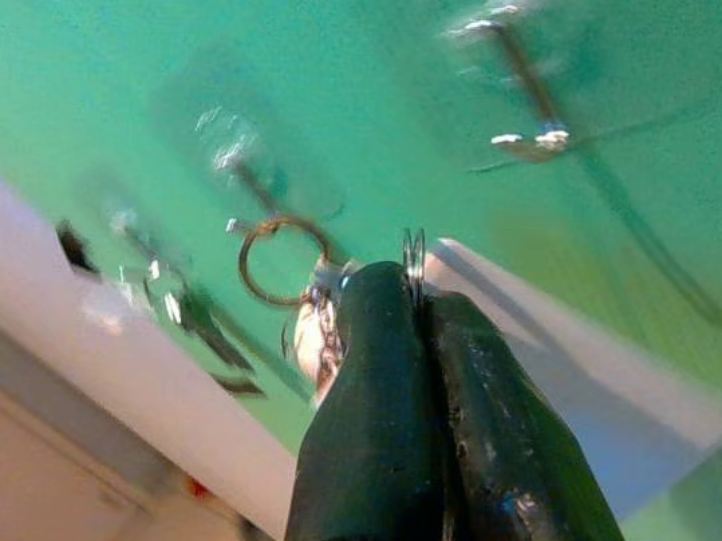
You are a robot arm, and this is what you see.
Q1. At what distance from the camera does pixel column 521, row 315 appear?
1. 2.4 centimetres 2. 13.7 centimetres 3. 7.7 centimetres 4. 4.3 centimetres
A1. 2

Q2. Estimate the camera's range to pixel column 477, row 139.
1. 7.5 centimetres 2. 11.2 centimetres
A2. 2

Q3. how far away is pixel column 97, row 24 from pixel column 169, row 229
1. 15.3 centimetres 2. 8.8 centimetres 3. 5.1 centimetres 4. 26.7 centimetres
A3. 2

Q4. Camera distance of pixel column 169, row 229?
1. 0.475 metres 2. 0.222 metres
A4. 2

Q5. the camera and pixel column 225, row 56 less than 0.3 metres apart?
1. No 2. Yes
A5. 2

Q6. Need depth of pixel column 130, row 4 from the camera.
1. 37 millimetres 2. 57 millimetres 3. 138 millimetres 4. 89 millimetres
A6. 3

